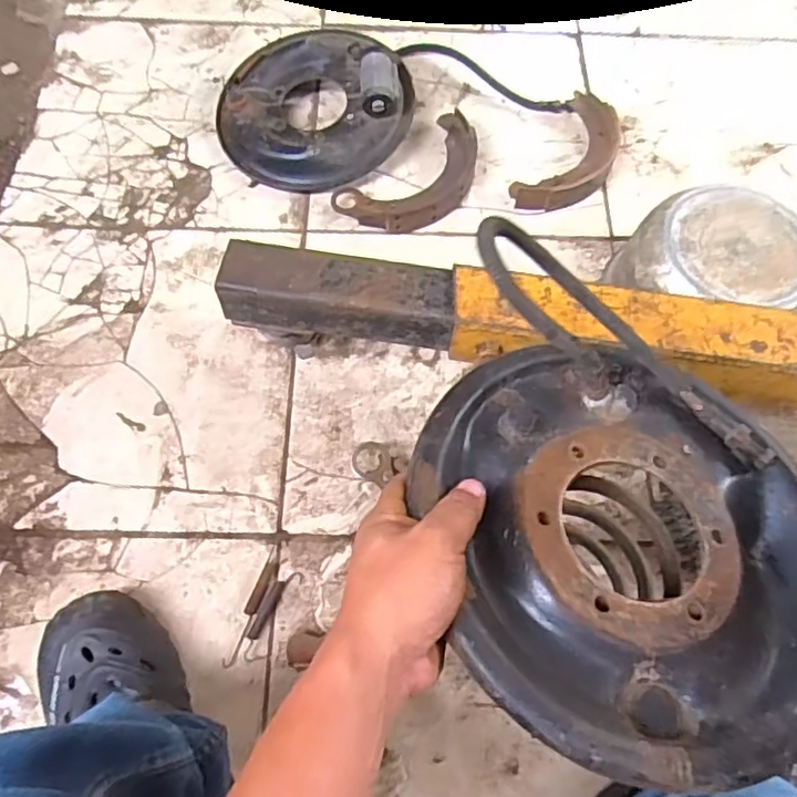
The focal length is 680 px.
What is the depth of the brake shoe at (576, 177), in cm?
94.2
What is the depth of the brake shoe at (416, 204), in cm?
90.8
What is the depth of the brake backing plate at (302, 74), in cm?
94.3
